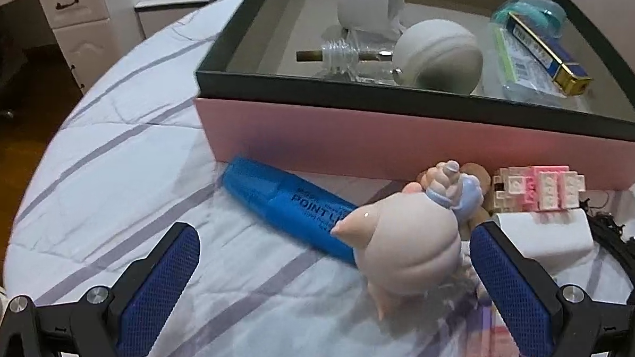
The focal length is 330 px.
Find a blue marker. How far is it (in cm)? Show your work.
Pixel: (287, 201)
Opposite edges: (281, 232), (307, 180)
Span in the image = sqrt((307 - 281)^2 + (232 - 180)^2) = 58 px
Real span ≈ 2.6 cm
Depth = focal length * real span / span in the image = 330 * 2.6 / 58 = 14.8 cm
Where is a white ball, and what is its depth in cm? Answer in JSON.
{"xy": [441, 54], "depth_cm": 13.8}
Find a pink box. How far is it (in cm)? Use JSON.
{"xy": [425, 142], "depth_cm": 14.2}
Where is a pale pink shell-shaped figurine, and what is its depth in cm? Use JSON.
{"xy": [404, 254], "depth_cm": 10.0}
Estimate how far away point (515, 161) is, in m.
0.145
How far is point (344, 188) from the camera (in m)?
0.160
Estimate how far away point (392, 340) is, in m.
0.110
